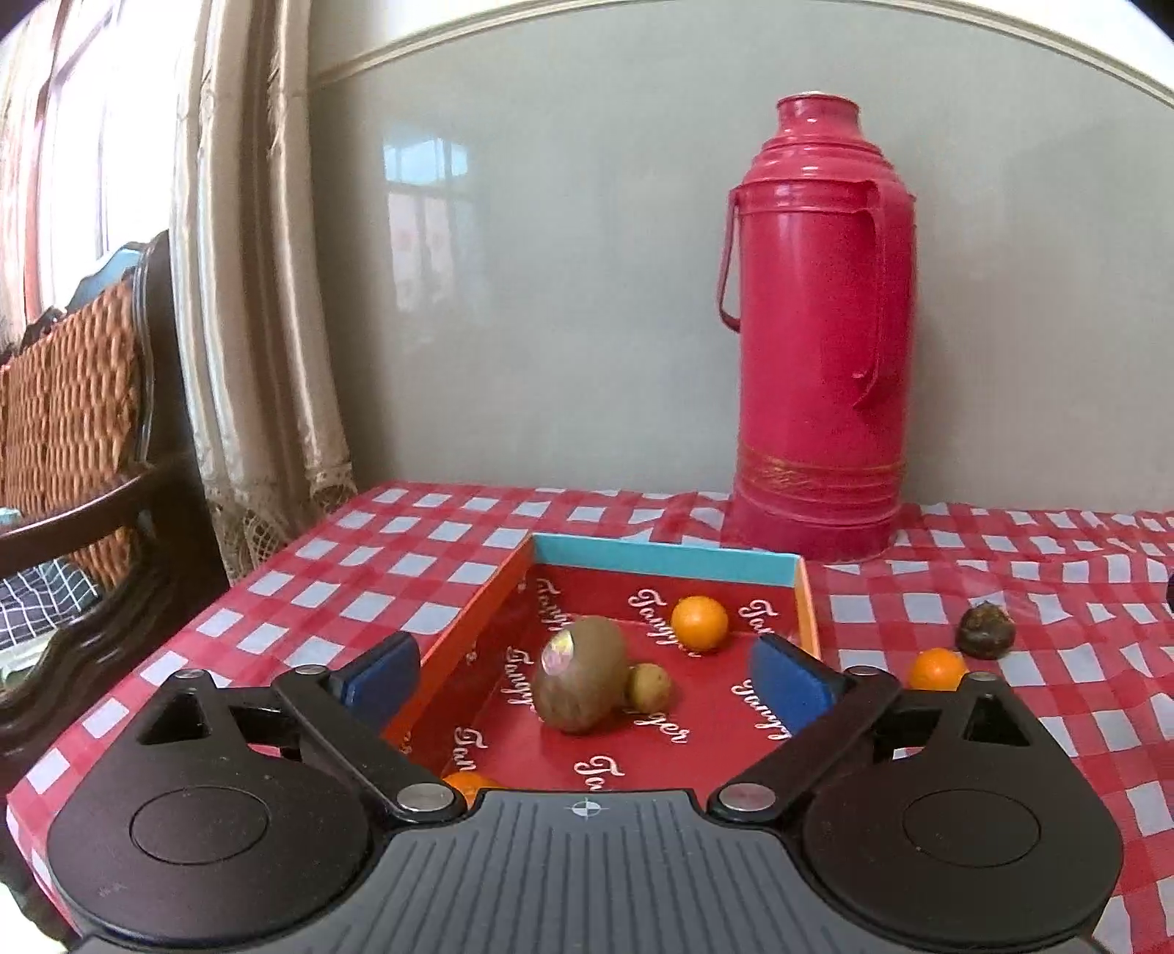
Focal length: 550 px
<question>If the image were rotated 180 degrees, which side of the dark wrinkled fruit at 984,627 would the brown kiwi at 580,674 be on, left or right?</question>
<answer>right</answer>
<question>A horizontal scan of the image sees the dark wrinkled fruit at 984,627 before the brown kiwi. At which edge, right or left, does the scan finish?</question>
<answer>left</answer>
